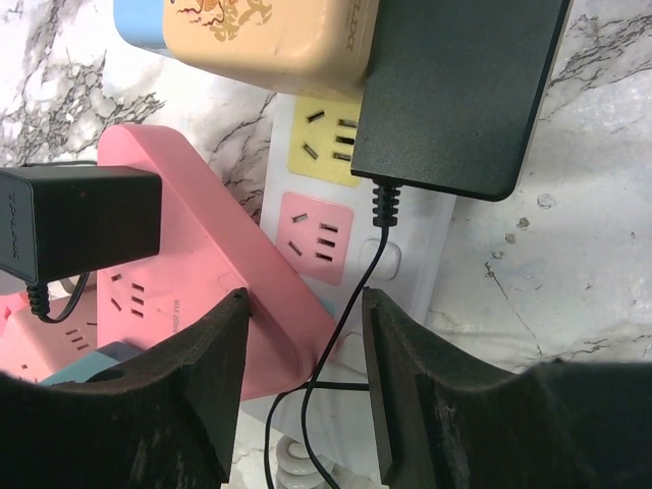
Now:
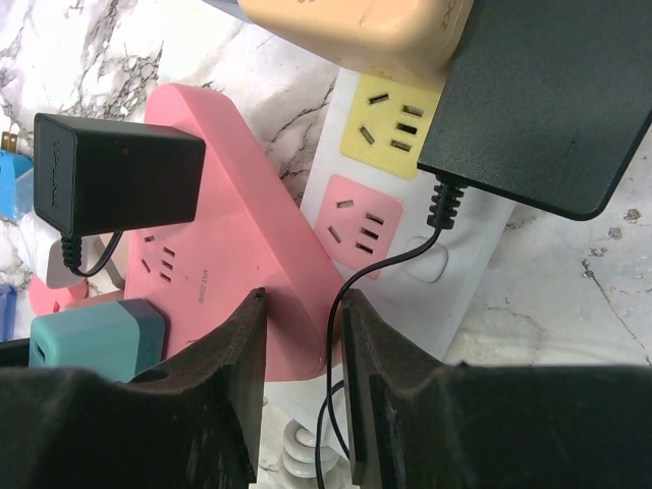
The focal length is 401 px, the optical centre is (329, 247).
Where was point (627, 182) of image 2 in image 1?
[518, 195]
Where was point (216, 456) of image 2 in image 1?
on the gripper
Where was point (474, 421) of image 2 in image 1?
on the gripper
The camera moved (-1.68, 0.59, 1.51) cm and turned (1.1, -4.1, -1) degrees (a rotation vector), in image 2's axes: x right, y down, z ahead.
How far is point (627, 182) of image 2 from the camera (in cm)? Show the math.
Match in image 1: (518, 195)
Lens distortion: small
With the camera's turn undone = (518, 195) rotated by (-1.1, 4.1, 1) degrees = (555, 205)
Disparity in x = 555 − 627 = -72 px
Pixels from centre = 555 − 329 = 226 px
Depth = (focal length × move right − pixels from centre × move ahead) ÷ disparity = (401 × (-1.68) − 226 × 1.51) ÷ (-72) = (-673.68 − 341.26) ÷ (-72) = -1014.94 ÷ (-72) = 14.1 cm
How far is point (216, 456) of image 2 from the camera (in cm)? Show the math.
Match in image 1: it moves with the camera, so can't triangulate
Depth ≈ 6.9 cm
